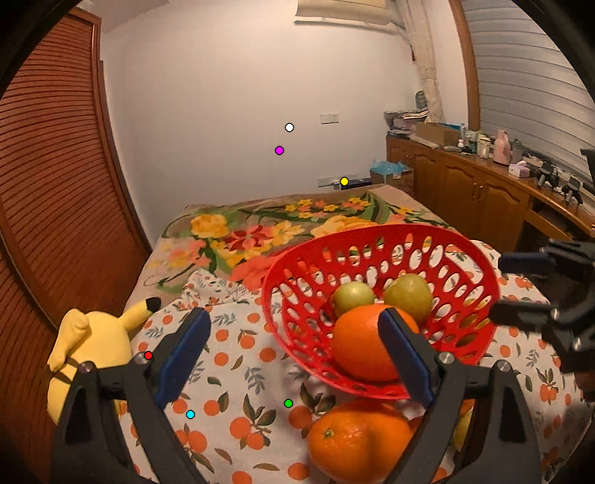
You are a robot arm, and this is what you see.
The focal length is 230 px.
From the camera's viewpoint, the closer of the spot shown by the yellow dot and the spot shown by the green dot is the spot shown by the green dot.
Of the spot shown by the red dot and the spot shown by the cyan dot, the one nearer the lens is the spot shown by the red dot.
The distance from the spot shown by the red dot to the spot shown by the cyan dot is 8.0 inches.
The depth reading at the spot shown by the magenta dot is 75.4 inches.
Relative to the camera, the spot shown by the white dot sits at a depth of 71.2 inches.
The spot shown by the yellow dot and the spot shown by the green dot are 86.1 inches apart.
